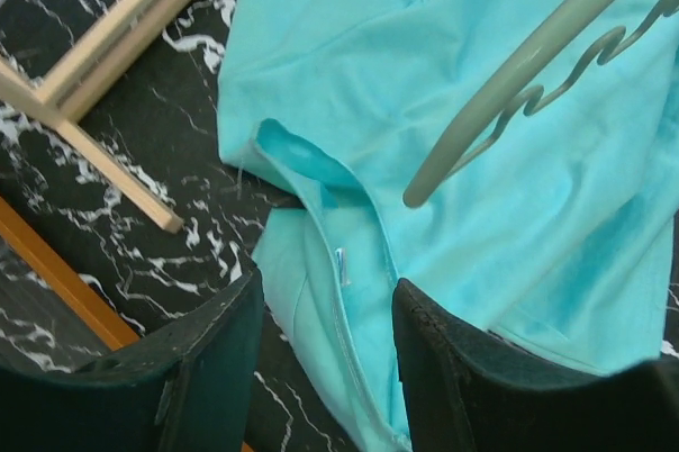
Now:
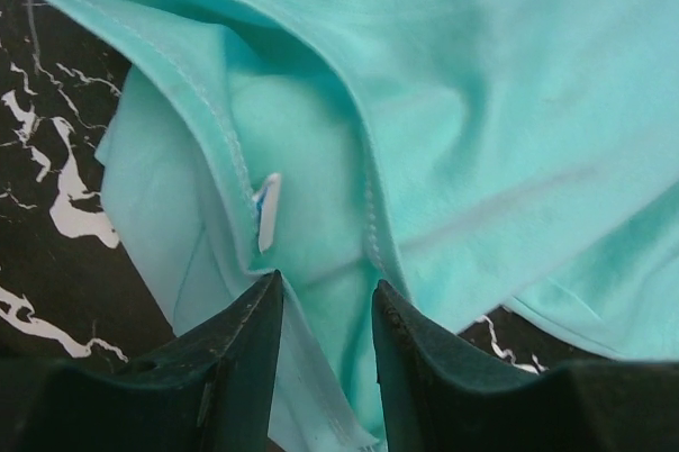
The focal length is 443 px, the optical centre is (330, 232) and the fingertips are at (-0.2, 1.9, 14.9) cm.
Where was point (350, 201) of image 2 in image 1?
[379, 265]
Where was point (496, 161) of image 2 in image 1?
[453, 230]
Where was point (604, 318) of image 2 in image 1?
[571, 339]
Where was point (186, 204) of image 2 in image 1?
[297, 270]
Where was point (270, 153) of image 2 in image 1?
[337, 244]
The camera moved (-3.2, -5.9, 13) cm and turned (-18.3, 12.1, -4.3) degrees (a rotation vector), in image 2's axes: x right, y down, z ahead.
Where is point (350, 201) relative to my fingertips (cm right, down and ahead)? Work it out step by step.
Same point in image 1: (379, 265)
Lens distortion: small
With the camera's turn undone = (379, 265) rotated by (18.3, -12.1, 4.3) degrees = (287, 121)
Shift in y = 121 − 201 = -80 px
Pixels from centre = 121 − 232 = -111 px
Depth = (focal length × move down − pixels from centre × move ahead) ÷ shift = (443 × (-5.9) − (-111) × 13) ÷ (-80) = (-2613.7 − (-1443)) ÷ (-80) = -1170.7 ÷ (-80) = 14.6 cm
Right of the camera = (x − centre x) × depth ÷ focal length = (350 − 330) × 14.6 ÷ 443 = 0.7 cm
Down from the camera = (y − centre y) × depth ÷ focal length = (201 − 232) × 14.6 ÷ 443 = -1.0 cm
Offset = (right, down, depth) − fingertips = (0.7, -1.0, 14.6) − (-0.2, 1.9, 14.9) = (0.9, -2.9, -0.3) cm
Would the fingertips close on that exact spot? no
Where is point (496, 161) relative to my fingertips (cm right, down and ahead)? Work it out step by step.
Same point in image 1: (453, 230)
Lens distortion: small
With the camera's turn undone = (453, 230) rotated by (18.3, -12.1, 4.3) degrees = (365, 92)
Shift in x = 365 − 496 = -131 px
Pixels from centre = 365 − 330 = 35 px
Depth = (focal length × move right − pixels from centre × move ahead) ÷ shift = (443 × (-3.2) − 35 × 13) ÷ (-131) = (-1417.6 − 455) ÷ (-131) = -1872.6 ÷ (-131) = 14.3 cm
Right of the camera = (x − centre x) × depth ÷ focal length = (496 − 330) × 14.3 ÷ 443 = 5.4 cm
Down from the camera = (y − centre y) × depth ÷ focal length = (161 − 232) × 14.3 ÷ 443 = -2.3 cm
Offset = (right, down, depth) − fingertips = (5.4, -2.3, 14.3) − (-0.2, 1.9, 14.9) = (5.6, -4.2, -0.6) cm
Would the fingertips close on that exact spot? no
